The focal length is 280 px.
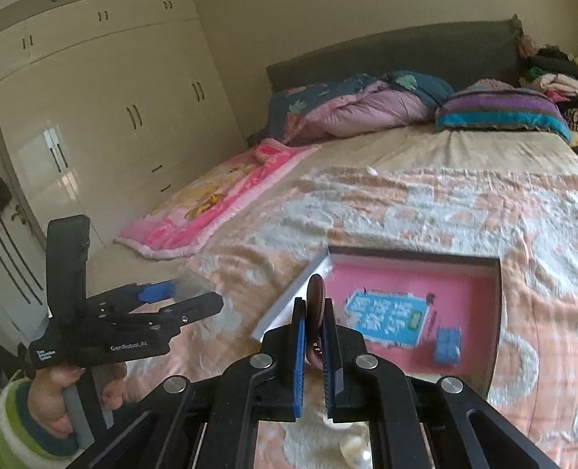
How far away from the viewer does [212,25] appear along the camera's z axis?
2.352m

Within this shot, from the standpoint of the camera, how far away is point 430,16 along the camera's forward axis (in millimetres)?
1388

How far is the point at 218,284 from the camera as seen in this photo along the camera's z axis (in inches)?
22.59

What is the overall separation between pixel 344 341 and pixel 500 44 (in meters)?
2.158

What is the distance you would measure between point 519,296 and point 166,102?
283.6 cm

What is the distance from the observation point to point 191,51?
7.741 feet

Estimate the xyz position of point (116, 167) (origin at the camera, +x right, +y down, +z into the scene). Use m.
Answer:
(-1.470, -0.565, 1.967)

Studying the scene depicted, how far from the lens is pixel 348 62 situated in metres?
1.835

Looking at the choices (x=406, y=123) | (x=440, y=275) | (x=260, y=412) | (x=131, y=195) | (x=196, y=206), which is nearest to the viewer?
(x=260, y=412)

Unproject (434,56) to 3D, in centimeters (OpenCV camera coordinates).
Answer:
(98.6, -126.6, 144.0)

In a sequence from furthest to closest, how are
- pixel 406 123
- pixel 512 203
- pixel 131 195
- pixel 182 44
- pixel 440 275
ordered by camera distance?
pixel 182 44
pixel 131 195
pixel 406 123
pixel 512 203
pixel 440 275

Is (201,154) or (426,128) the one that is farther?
(201,154)

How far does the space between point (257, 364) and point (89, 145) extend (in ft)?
8.058

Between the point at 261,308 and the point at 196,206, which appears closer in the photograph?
the point at 261,308

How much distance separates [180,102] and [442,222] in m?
2.681

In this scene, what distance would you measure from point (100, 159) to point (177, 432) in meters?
2.451

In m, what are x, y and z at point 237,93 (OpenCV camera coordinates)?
(-0.598, -1.548, 2.738)

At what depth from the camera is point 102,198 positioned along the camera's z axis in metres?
1.888

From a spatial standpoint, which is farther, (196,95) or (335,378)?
(196,95)

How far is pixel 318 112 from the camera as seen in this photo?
4.272 feet

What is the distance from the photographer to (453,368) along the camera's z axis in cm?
24.6

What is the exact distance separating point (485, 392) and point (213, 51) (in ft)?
11.203

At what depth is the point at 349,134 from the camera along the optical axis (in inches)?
52.76
